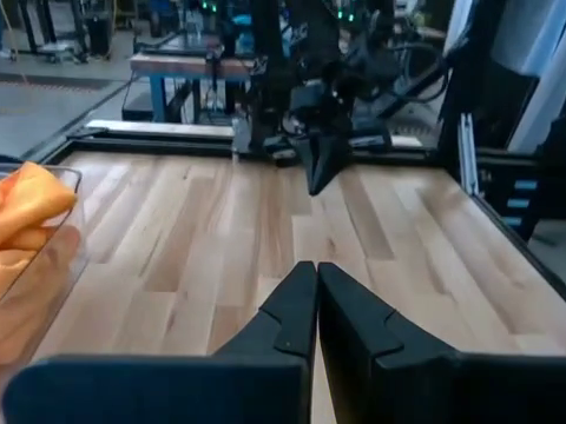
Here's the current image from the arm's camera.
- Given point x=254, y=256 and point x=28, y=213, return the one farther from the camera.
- point x=254, y=256
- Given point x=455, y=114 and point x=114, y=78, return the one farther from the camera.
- point x=114, y=78
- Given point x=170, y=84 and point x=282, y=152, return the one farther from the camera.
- point x=170, y=84
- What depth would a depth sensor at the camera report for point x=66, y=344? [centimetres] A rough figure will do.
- 35 cm
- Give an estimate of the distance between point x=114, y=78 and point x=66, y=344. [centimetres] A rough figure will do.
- 488 cm
